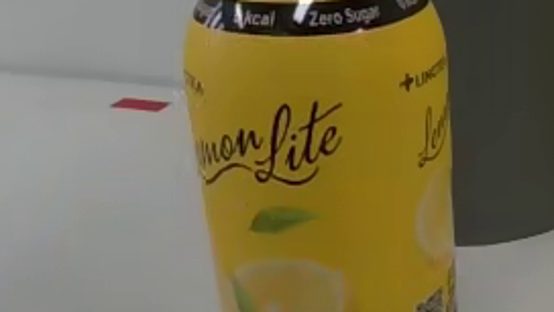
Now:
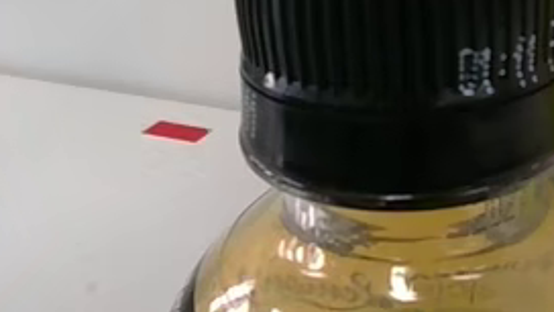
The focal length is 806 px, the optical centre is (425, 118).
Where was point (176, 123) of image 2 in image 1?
[138, 99]
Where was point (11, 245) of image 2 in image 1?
[4, 182]
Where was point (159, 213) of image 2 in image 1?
[130, 158]
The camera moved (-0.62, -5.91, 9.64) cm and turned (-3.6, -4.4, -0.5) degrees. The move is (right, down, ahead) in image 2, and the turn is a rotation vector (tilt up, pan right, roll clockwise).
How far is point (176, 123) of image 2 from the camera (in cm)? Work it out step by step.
Same point in image 1: (138, 99)
Lens distortion: small
Without the rotation = (138, 99) rotated by (3.6, 4.4, 0.5) degrees = (206, 47)
Parallax in y = 47 - 123 = -76 px
Pixels from centre = 47 - 118 = -71 px
Depth = (focal length * move down - pixels from centre * move ahead) / parallax = (806 * (-5.91) - (-71) * 9.64) / (-76) = (-4763.46 - (-684.44)) / (-76) = -4079.02 / (-76) = 53.7 cm
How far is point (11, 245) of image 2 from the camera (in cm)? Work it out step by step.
Same point in image 1: (4, 182)
Lens distortion: too large to triangulate
Depth: about 40.7 cm
